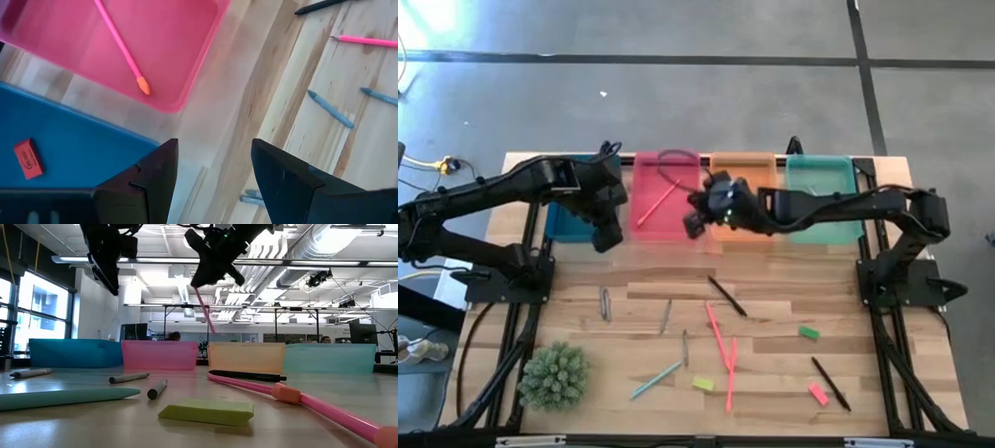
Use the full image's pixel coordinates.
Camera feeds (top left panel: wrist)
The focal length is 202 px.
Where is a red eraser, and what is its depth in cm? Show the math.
Pixel: (28, 158)
Edge pixels: (20, 142), (35, 177)
Apparent size = √((35 - 20)² + (177 - 142)²) = 38 px
Physical size ≈ 4.9 cm
Depth = focal length × physical size / apparent size = 202 × 4.9 / 38 = 26.0 cm
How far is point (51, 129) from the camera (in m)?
0.266
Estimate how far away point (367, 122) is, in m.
0.307
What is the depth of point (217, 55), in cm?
28.8
